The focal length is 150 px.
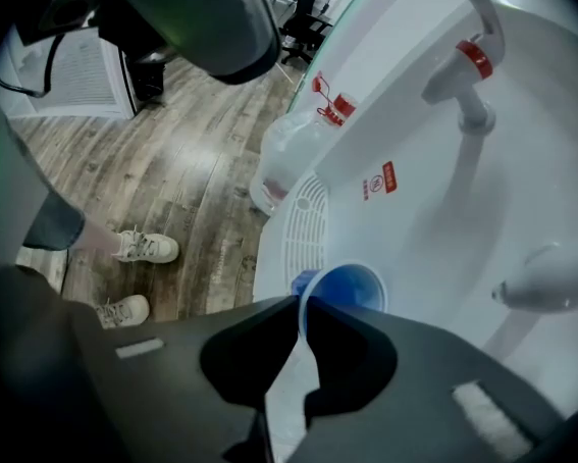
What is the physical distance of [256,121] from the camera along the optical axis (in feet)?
2.59

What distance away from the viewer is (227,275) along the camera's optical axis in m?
0.55

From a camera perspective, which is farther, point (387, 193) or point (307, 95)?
point (307, 95)

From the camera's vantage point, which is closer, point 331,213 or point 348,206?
point 348,206

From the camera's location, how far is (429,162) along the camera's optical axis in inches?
3.42

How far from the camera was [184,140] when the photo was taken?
0.60 metres

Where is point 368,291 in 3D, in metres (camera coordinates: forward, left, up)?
(0.118, -0.067, -0.052)

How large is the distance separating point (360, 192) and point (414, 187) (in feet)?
0.22

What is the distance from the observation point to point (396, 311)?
0.311 ft

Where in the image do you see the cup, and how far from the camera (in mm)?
(347, 290), 124 mm

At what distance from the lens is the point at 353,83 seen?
0.35 meters

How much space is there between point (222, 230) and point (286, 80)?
1475mm

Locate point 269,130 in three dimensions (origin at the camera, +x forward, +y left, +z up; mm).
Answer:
(337, 52, 252)

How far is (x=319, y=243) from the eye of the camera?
0.20 m

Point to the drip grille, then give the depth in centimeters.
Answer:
(303, 233), 20.4 centimeters

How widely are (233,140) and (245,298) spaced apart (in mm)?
746

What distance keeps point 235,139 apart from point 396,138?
2.641 feet

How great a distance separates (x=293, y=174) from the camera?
360mm

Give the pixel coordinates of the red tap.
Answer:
(469, 61)

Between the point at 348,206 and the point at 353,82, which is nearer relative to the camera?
the point at 348,206
